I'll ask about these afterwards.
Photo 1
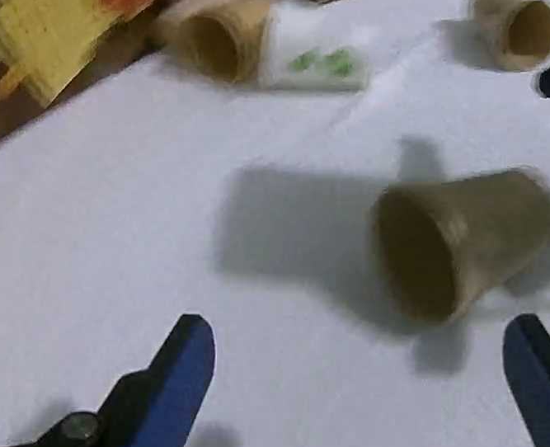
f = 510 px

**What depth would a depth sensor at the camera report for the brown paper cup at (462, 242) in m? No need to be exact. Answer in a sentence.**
The distance between the camera and the brown paper cup at (462, 242) comes out to 0.21 m.

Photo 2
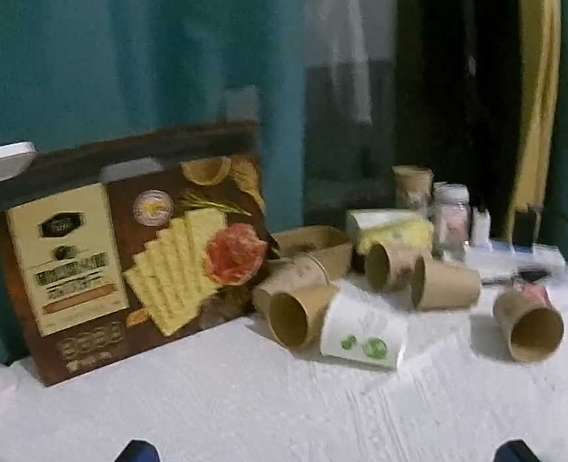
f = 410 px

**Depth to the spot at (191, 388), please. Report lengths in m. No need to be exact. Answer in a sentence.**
From the lens, the spot at (191, 388) is about 0.40 m away.

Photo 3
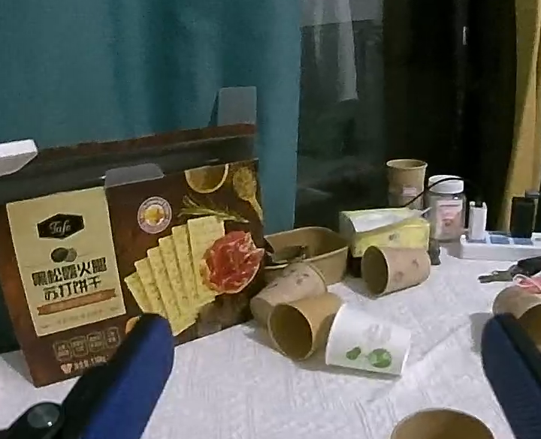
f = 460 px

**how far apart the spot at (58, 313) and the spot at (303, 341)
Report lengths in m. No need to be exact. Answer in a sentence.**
As the crow flies, the spot at (58, 313) to the spot at (303, 341) is 0.28 m.

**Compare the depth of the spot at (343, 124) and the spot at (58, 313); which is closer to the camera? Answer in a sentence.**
Of the two, the spot at (343, 124) and the spot at (58, 313), the one nearest the camera is the spot at (58, 313).

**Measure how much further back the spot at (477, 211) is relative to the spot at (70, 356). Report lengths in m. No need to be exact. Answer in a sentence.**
Along the viewing axis, the spot at (477, 211) lies beyond the spot at (70, 356) by 0.25 m.

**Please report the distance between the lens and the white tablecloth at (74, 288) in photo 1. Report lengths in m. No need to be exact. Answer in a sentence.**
In camera coordinates, the white tablecloth at (74, 288) in photo 1 has a depth of 0.29 m.

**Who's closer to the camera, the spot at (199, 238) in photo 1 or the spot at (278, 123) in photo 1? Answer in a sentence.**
In the comparison between the spot at (199, 238) in photo 1 and the spot at (278, 123) in photo 1, the closer to the camera is the spot at (199, 238) in photo 1.

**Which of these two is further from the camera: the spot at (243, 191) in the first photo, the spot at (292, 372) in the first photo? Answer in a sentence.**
Of the spot at (243, 191) in the first photo and the spot at (292, 372) in the first photo, the camera is farther from the spot at (243, 191) in the first photo.

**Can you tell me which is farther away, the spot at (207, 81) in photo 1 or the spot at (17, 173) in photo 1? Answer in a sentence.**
Comparing the spot at (207, 81) in photo 1 with the spot at (17, 173) in photo 1, the object at greater depth is the spot at (207, 81) in photo 1.

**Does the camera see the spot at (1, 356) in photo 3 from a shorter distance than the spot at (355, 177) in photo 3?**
Yes.

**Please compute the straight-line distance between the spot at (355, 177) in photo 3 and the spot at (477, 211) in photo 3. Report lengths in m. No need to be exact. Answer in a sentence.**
The distance separating the spot at (355, 177) in photo 3 and the spot at (477, 211) in photo 3 is roughly 0.82 m.

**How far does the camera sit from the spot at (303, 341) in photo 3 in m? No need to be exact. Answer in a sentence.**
The distance between the lens and the spot at (303, 341) in photo 3 is 0.52 m.

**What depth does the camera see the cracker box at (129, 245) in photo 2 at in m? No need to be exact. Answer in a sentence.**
The scene depth at the cracker box at (129, 245) in photo 2 is 0.44 m.

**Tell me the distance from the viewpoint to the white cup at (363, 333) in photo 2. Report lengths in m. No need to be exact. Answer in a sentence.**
Relative to the camera, the white cup at (363, 333) in photo 2 sits at a depth of 0.40 m.

